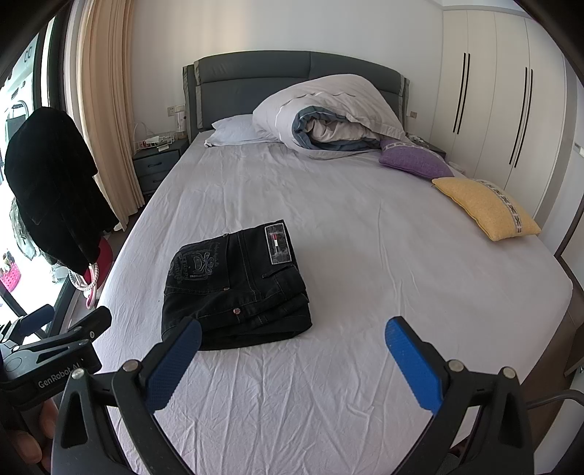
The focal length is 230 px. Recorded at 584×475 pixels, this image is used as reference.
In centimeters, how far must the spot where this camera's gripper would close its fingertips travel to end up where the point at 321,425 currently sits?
21.8

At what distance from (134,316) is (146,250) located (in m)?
0.19

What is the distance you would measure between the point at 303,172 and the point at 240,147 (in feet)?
1.59

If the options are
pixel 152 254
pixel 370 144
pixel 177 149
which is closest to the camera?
pixel 152 254

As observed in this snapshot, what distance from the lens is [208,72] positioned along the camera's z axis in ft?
3.77

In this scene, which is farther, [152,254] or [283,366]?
[152,254]

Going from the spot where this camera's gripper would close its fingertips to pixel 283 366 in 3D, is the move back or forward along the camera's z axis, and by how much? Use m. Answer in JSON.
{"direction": "forward", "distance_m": 0.171}

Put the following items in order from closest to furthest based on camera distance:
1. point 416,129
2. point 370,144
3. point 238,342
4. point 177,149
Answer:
point 238,342 → point 370,144 → point 177,149 → point 416,129

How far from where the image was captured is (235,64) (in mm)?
1158

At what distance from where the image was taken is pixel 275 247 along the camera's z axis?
1.328ft

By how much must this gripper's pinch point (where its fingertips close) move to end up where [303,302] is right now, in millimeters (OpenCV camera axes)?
(16, 38, 219)

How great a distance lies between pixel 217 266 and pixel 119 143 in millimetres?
1481

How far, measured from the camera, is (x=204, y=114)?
4.376 ft

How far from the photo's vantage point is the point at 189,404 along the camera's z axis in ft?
0.79

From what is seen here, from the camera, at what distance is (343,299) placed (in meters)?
0.40

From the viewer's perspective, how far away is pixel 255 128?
1097 mm

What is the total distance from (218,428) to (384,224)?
0.59 meters

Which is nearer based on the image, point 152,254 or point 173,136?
point 152,254

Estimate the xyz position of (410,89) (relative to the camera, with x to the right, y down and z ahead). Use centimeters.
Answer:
(110.7, -155.1, 147.0)

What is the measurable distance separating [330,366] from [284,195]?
0.52 m

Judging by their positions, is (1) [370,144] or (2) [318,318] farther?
(1) [370,144]

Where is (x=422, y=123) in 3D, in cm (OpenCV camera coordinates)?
(132.0, -133.3, 171.2)

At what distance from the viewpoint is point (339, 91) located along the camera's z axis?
0.89m

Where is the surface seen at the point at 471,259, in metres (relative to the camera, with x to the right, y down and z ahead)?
(0.493, 0.014, 0.478)

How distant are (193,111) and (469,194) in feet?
5.81

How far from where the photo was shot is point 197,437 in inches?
8.01

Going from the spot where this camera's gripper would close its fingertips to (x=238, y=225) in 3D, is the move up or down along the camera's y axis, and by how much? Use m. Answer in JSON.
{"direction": "up", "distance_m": 0.112}
